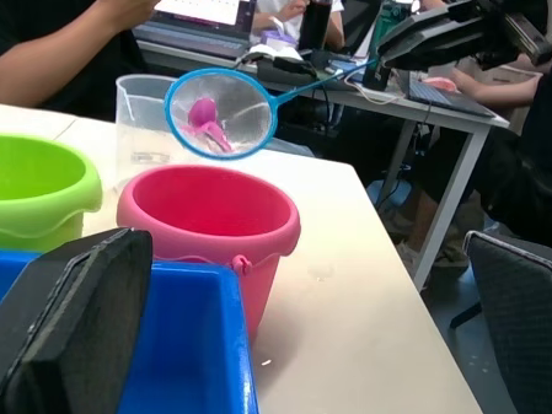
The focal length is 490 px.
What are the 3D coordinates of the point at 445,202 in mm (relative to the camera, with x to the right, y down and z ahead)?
(496, -14, 1404)

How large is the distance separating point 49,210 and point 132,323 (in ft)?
0.740

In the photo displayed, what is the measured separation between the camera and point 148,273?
0.097m

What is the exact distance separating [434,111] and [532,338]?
49.27 inches

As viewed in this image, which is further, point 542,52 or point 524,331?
point 542,52

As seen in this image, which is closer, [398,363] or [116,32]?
[398,363]

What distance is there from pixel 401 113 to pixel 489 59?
93.4 cm

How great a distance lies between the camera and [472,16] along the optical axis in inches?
12.78

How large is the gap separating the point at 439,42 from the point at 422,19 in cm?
2.3

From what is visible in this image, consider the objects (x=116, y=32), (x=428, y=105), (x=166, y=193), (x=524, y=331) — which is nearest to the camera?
(x=524, y=331)

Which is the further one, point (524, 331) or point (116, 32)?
point (116, 32)

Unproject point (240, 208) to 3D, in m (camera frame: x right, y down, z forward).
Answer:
(-0.028, 0.001, 0.375)

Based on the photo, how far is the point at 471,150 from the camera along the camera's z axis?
4.333 ft

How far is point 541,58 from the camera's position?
0.297m

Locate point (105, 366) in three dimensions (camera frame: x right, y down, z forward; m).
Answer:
(-0.025, 0.023, 0.071)

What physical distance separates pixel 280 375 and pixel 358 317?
0.103 metres

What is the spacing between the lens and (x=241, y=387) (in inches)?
7.72

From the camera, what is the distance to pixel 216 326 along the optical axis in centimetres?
24.3

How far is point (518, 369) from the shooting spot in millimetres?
77

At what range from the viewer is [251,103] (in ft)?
1.177

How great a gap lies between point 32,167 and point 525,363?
0.368m

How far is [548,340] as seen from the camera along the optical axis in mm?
69

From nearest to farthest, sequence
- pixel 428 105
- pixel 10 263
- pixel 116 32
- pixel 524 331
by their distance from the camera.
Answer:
pixel 524 331 < pixel 10 263 < pixel 116 32 < pixel 428 105
